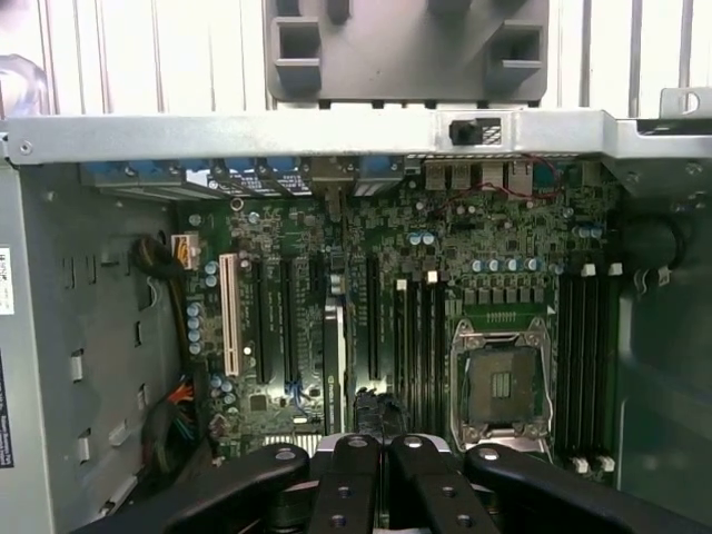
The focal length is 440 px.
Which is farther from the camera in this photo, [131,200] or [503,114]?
[131,200]

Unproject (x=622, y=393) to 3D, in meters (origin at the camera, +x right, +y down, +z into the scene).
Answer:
(0.202, 0.092, 0.328)

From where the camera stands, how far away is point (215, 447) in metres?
0.321

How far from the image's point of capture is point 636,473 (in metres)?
0.315

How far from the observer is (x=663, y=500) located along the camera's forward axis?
11.36 inches

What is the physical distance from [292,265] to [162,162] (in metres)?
0.133

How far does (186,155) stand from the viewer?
0.531 feet

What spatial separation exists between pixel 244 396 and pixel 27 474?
0.156 meters

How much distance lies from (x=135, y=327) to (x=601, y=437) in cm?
34.1

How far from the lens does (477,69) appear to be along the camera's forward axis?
32.2cm

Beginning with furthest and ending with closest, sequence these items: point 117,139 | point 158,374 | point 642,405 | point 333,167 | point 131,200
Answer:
point 642,405, point 158,374, point 131,200, point 333,167, point 117,139

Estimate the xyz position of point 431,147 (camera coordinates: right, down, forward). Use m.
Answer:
(0.029, -0.047, 0.165)

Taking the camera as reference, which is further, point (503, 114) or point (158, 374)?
point (158, 374)

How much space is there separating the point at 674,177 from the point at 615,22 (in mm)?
181

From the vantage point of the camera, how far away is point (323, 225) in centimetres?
31.3

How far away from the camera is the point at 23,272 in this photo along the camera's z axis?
16.6cm

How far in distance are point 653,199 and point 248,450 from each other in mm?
332

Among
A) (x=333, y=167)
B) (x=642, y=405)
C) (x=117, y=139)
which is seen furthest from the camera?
(x=642, y=405)

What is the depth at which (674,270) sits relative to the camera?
27.5 cm

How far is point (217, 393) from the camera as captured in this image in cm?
31.2

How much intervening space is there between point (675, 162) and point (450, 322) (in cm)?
16.7

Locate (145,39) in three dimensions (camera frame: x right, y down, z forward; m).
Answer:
(-0.153, -0.170, 0.316)
